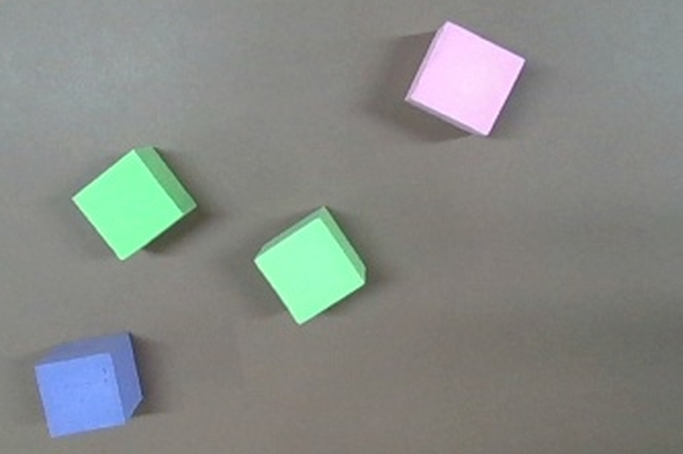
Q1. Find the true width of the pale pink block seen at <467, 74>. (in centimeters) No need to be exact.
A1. 7

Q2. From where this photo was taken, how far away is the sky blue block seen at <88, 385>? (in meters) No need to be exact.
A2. 0.61

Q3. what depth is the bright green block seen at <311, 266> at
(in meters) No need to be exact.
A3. 0.59

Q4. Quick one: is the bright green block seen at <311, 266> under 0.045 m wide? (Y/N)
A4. N

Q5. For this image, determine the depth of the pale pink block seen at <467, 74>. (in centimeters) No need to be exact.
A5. 56

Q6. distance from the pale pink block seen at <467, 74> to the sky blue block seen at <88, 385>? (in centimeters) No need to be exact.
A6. 37

